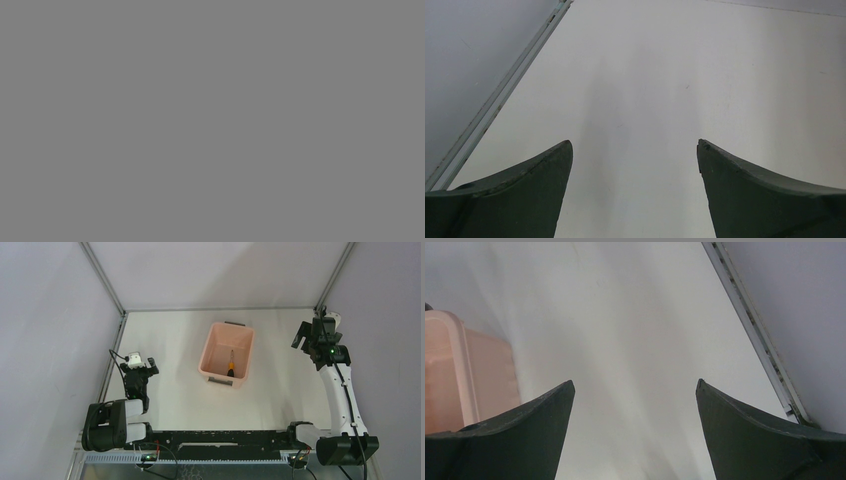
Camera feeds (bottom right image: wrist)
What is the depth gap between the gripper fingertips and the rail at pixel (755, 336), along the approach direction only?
Looks like 212 millimeters.
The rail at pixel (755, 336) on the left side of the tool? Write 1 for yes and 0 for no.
0
